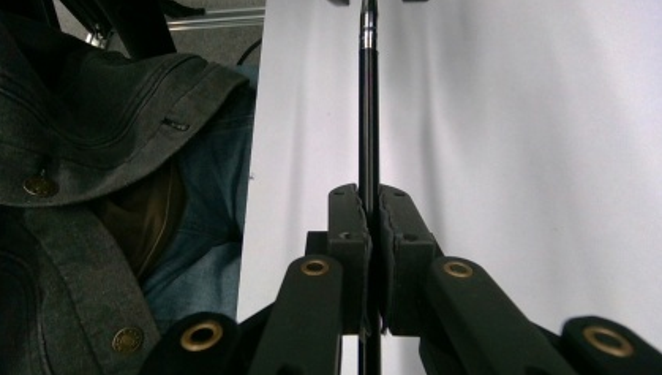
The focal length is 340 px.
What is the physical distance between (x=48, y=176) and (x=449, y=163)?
0.250 m

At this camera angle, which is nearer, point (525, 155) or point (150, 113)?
point (525, 155)

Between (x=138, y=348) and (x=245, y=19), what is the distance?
1.087 m

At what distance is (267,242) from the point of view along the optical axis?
0.586ft

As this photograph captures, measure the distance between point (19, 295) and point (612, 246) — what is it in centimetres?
34.6

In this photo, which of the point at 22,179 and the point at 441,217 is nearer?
the point at 441,217

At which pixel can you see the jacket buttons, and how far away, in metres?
[40,187], 0.214 metres

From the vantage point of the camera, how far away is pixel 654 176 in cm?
17.2

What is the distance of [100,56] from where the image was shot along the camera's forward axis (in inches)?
11.88

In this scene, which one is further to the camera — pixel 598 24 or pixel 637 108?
pixel 598 24

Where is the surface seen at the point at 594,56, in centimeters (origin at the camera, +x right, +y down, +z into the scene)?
(16.0, -7.9, 20.6)

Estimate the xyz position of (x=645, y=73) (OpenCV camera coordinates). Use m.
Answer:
(0.182, -0.066, 0.197)

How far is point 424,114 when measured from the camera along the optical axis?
7.89 inches

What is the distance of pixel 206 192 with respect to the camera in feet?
1.060

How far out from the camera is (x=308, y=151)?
198mm

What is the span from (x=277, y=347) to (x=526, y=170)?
17.4 cm

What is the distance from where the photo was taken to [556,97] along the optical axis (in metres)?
0.196

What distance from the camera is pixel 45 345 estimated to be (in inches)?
8.60
